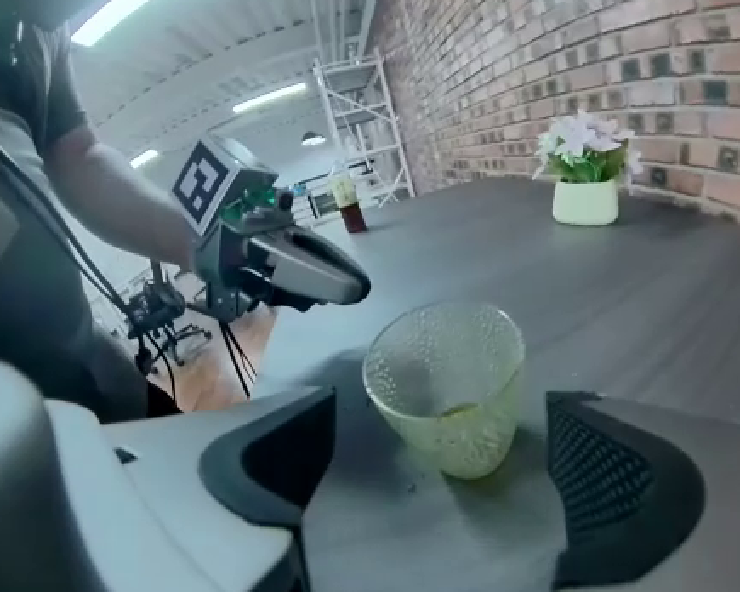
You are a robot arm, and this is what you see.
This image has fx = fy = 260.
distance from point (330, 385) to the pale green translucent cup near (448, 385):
14.1 centimeters
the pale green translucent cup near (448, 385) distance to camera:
16.7 centimeters
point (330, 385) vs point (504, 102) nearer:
point (330, 385)
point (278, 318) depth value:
44.2 centimeters
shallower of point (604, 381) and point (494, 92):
point (604, 381)
